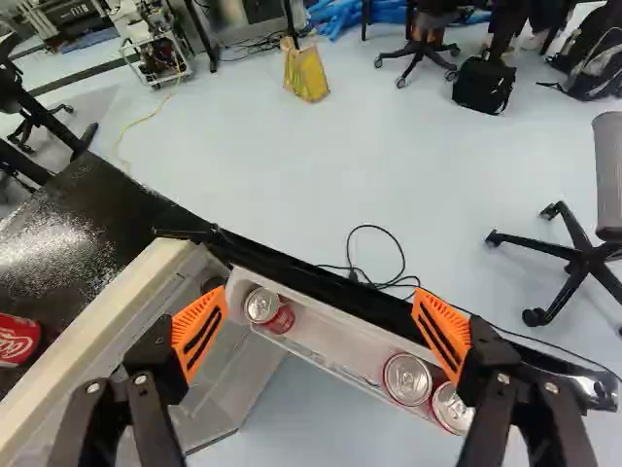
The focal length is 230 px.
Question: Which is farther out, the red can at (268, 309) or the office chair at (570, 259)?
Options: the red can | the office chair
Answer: the office chair

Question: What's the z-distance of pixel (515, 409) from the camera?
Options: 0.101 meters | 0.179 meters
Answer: 0.101 meters

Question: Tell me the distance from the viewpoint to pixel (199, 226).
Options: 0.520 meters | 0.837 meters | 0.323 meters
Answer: 0.323 meters

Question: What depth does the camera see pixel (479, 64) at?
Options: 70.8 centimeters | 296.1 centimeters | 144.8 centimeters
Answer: 144.8 centimeters

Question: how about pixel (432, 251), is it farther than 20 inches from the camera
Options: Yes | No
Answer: Yes

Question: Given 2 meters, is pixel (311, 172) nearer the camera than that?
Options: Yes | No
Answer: Yes

